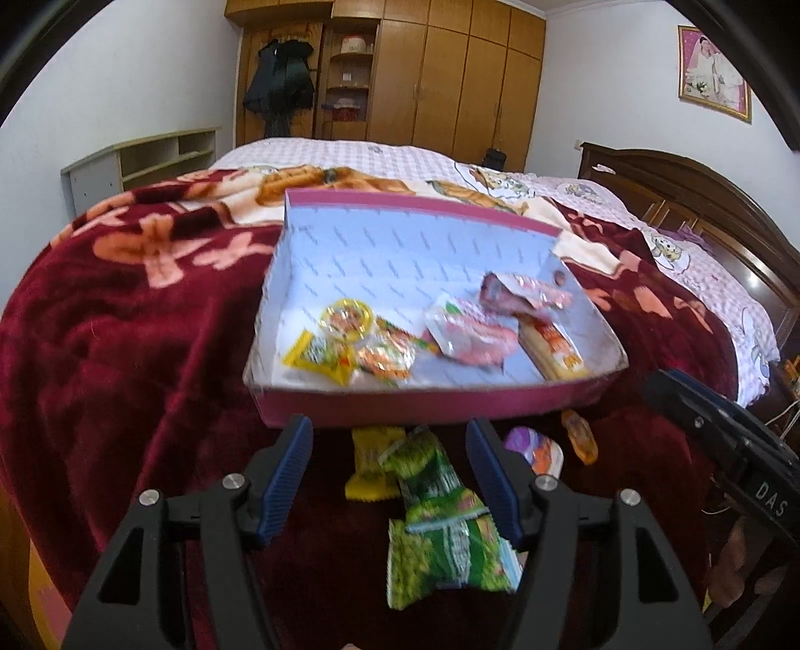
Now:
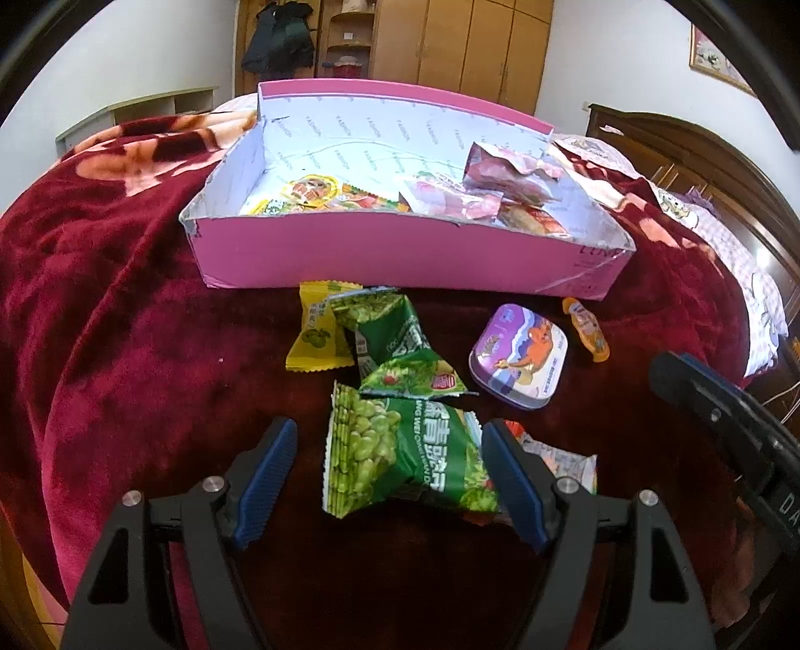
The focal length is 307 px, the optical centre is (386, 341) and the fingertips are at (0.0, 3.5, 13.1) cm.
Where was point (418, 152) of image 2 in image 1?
[437, 260]
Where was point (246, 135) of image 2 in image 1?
[276, 248]
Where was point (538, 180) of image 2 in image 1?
[549, 310]
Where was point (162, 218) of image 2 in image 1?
[204, 341]
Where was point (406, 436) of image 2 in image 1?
[438, 553]
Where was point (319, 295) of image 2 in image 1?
[370, 440]
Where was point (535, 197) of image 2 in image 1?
[545, 321]
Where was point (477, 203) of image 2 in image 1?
[498, 345]
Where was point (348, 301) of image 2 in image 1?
[393, 456]
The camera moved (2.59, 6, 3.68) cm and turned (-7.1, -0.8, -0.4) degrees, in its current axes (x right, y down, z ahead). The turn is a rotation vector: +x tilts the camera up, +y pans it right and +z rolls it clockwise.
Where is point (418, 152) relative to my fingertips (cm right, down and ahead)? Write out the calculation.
In image 1: (437, 260)
Lens distortion: too large to triangulate
Depth by eye ≈ 24.8 cm
Right of the camera ≈ 3.0 cm
Down from the camera ≈ -17.7 cm
Offset = (right, down, depth) - fingertips = (3.0, -17.7, 24.8) - (0.0, 3.5, 13.1) = (3.0, -21.2, 11.7) cm
Between the fingers? no
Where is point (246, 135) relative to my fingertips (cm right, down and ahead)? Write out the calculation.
In image 1: (276, 248)
Lens distortion: too large to triangulate
Depth by eye ≈ 17.8 cm
Right of the camera ≈ -10.7 cm
Down from the camera ≈ -15.8 cm
Offset = (right, down, depth) - fingertips = (-10.7, -15.8, 17.8) - (0.0, 3.5, 13.1) = (-10.7, -19.3, 4.7) cm
Between the fingers? no
